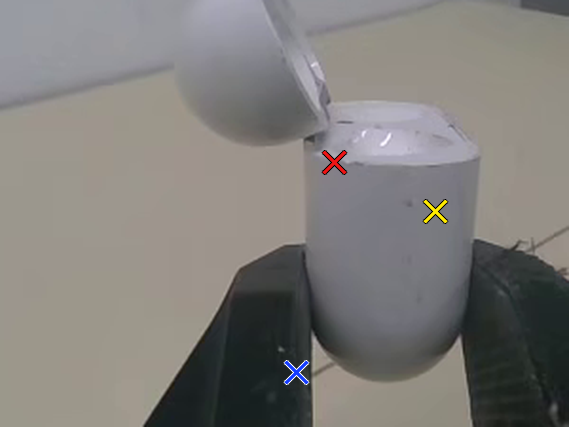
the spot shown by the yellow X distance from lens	8.0 cm.
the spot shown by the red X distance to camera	8.1 cm.
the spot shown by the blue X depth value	6.9 cm.
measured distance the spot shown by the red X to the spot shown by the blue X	2.4 cm.
